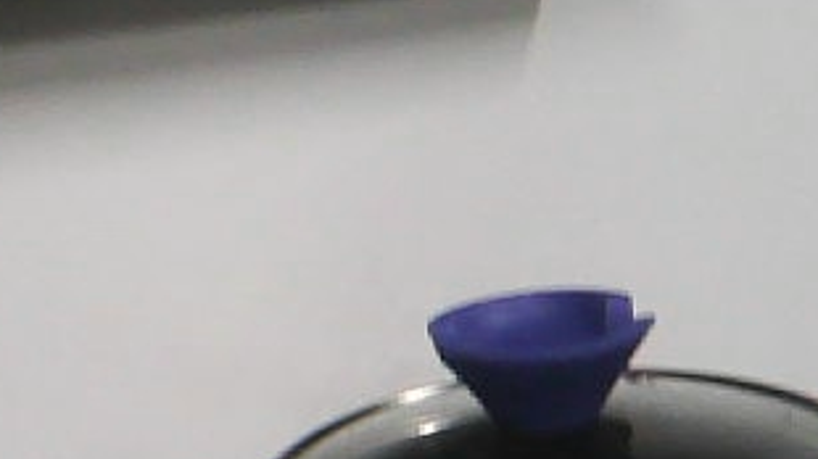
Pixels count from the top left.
- Quick check: width of the lid knob, in centimeters?
= 4.5
